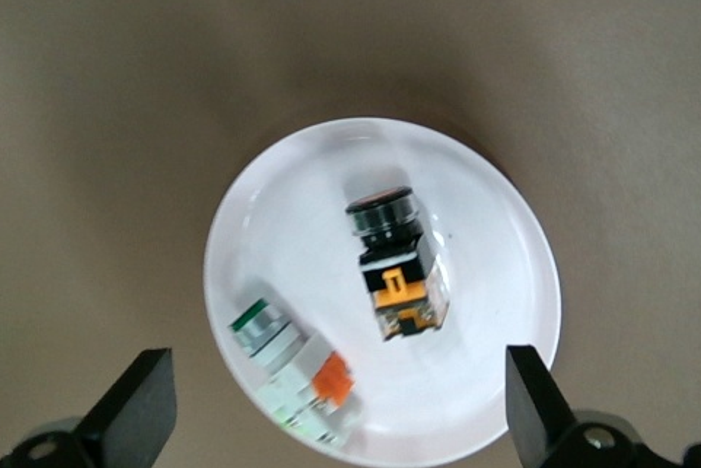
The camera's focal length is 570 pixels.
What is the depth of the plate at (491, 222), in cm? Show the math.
Real size ≈ 17.2 cm
Opposite edges: (282, 429), (477, 155)
Size in the image = √((477 − 282)² + (429 − 155)²) = 336 px
Distance from the camera = focal length × real size / size in the image = 570 × 17.2 / 336 = 29.2 cm
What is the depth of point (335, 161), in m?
0.286
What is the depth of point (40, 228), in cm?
35.0
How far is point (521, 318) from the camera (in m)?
0.275
